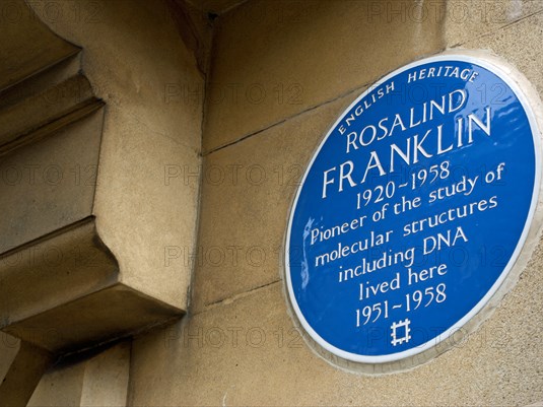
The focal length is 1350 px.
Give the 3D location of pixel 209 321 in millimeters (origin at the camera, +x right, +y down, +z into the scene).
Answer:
(-191, 363, 4179)

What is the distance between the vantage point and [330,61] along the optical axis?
4.31 m

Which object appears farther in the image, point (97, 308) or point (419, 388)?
point (97, 308)

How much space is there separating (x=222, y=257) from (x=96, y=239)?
426 mm

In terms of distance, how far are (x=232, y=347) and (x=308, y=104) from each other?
820 millimetres

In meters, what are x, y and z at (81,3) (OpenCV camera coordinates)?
(-0.61, -0.64, 4.35)

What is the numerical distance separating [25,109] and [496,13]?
5.14 ft

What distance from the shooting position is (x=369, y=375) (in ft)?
11.9

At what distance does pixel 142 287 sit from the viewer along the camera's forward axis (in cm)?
415

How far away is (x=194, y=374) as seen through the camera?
4.12 metres

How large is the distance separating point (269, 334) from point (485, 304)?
0.76 meters

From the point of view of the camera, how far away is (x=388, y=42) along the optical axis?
4174mm

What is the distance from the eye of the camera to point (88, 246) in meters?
4.11

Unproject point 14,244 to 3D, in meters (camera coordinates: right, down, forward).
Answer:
(-0.81, 0.13, 4.29)

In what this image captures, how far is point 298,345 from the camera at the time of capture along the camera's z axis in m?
3.87

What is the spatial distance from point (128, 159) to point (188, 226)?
1.02 feet

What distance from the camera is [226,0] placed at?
4.73 metres

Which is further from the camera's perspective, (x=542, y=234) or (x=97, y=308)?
(x=97, y=308)

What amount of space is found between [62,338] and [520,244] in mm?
1642

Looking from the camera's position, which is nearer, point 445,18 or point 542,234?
point 542,234

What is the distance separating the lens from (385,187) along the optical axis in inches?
153
